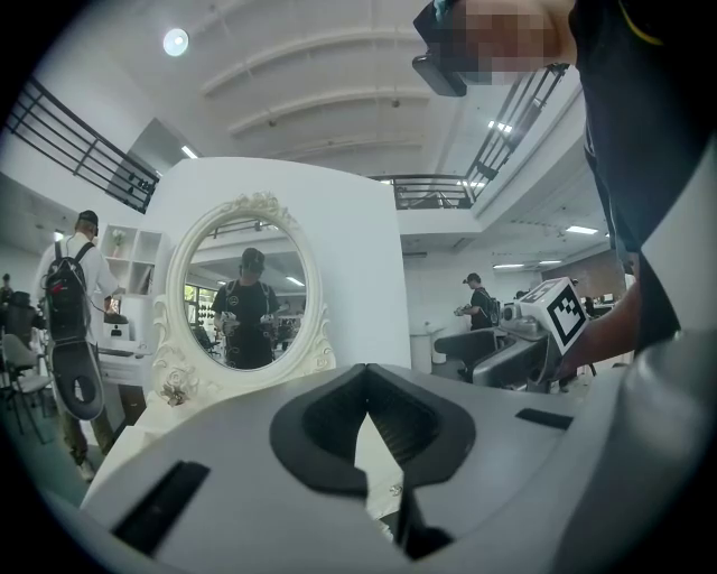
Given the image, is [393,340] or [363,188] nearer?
[393,340]

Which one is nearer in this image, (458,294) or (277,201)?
(277,201)

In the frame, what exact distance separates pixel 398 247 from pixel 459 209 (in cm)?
266.3

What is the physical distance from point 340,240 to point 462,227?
265.8 centimetres

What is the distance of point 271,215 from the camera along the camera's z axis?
60.3 cm

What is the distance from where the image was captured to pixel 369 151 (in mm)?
4130

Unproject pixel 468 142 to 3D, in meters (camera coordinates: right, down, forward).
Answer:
(2.373, -3.119, 2.655)

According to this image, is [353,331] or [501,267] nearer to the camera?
[353,331]

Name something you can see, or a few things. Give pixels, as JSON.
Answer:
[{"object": "backpack", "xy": [67, 309]}, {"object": "mirror", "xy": [247, 295]}]

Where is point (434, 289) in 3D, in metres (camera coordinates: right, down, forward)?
(1.730, 0.101, 3.771)

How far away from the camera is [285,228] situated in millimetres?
649

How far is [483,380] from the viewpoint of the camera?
124 mm

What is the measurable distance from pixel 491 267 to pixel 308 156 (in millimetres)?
5966

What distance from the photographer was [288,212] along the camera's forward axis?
63.8 cm

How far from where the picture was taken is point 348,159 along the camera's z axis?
14.005 ft

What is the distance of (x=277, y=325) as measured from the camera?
2.071ft

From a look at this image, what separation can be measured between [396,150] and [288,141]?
3.026 metres

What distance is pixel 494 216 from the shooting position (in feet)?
7.502
